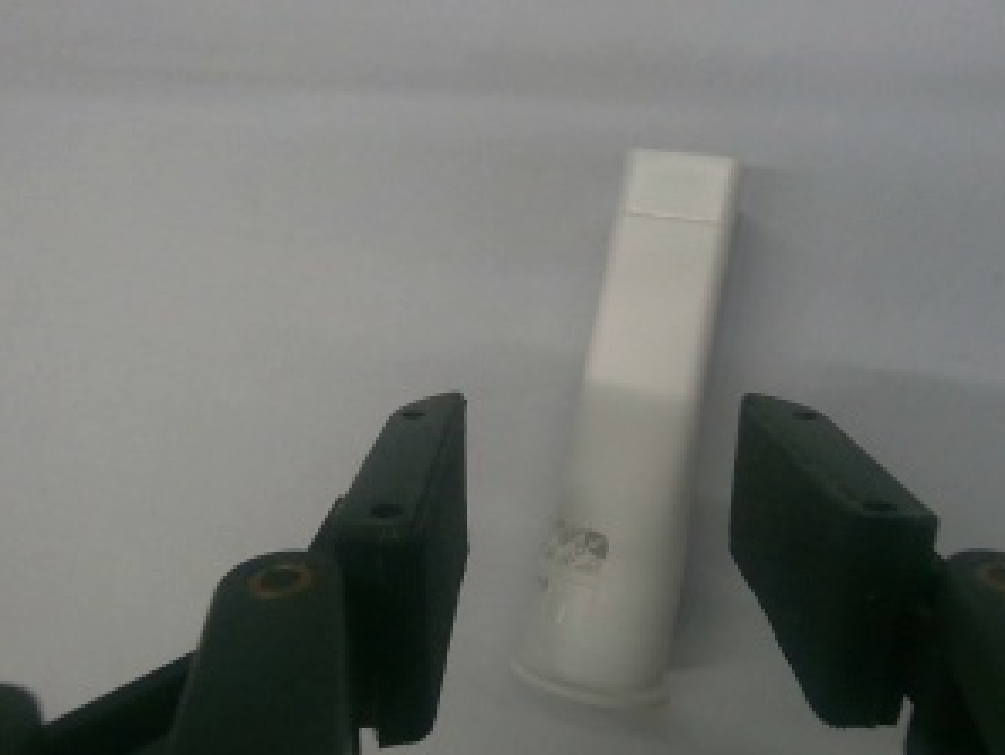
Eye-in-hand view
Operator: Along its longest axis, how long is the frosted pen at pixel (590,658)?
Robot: 8.8 cm.
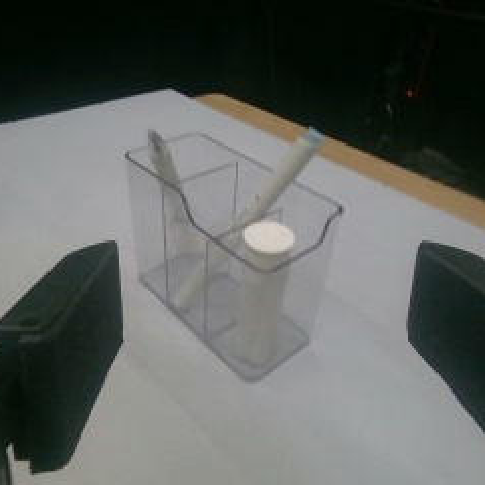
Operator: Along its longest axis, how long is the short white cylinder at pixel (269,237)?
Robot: 8.2 cm.
